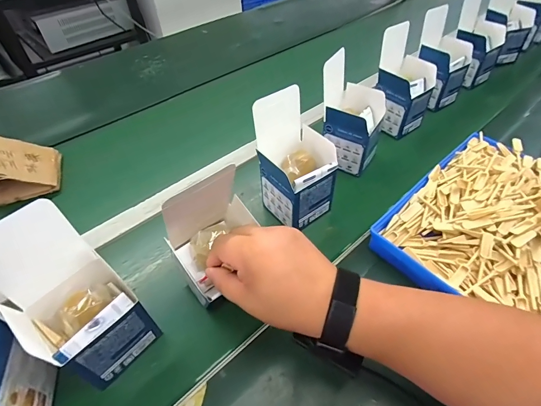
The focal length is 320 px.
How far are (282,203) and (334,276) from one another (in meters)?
0.193

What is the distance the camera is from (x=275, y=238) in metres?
0.287

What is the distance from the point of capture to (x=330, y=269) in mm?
300

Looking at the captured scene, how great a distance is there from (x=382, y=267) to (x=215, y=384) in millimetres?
260

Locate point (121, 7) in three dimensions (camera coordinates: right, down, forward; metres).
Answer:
(-0.842, -1.110, 1.845)

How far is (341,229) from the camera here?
54.1 centimetres

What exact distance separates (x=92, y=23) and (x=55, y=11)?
0.167m

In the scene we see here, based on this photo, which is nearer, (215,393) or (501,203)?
(215,393)

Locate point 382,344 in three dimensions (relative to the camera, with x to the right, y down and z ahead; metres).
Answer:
(0.092, 0.116, 0.264)

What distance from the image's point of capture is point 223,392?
1.179 ft

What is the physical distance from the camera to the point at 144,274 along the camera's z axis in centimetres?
46.2

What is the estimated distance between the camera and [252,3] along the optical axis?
89.82 inches

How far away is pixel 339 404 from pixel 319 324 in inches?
5.44

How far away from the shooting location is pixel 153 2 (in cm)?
190.2

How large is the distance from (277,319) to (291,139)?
27.9cm

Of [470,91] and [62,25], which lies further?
[62,25]

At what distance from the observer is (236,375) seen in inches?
14.70

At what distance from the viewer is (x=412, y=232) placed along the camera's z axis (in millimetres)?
456

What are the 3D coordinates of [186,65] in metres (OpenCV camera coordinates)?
(-0.222, -0.365, 0.861)

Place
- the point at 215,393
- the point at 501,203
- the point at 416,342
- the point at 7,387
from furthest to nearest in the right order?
1. the point at 501,203
2. the point at 215,393
3. the point at 7,387
4. the point at 416,342

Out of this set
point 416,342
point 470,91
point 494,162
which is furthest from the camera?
point 470,91

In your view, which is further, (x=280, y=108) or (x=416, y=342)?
(x=280, y=108)

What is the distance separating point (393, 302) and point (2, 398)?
347mm
